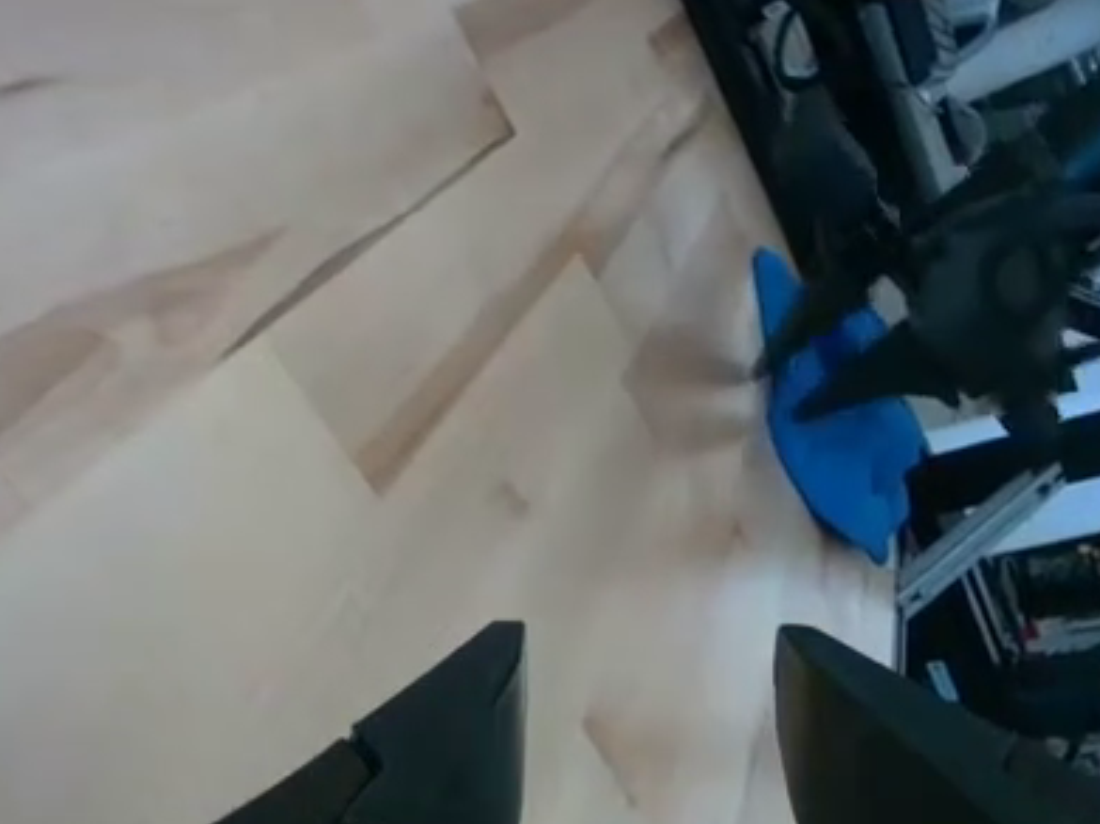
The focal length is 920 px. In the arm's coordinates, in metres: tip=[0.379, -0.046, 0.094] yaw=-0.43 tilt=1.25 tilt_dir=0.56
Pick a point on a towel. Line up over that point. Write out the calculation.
Towel: at (830, 441)
Spot straight below the gripper: (181, 766)
Offset right in the picture ≈ 0.296 m
Offset up in the picture ≈ 0.231 m
Picture right, in the arm's axes = (cos(yaw), sin(yaw)) = (cos(-0.43), sin(-0.43)) = (0.909, -0.417)
Picture up, in the arm's axes = (-sin(yaw), cos(yaw)) = (0.417, 0.909)
Move = offset right × picture right + offset up × picture up = 0.296 × (0.909, -0.417) + 0.231 × (0.417, 0.909) = (0.365, 0.087) m
New position = tip + move = (0.379, -0.046) + (0.365, 0.087) = (0.744, 0.041) m
Length of the move = √(0.365² + 0.087²) = 0.375 m
Lined up before moving (within 0.02 m)? 0.375 ≥ 0.02, so no
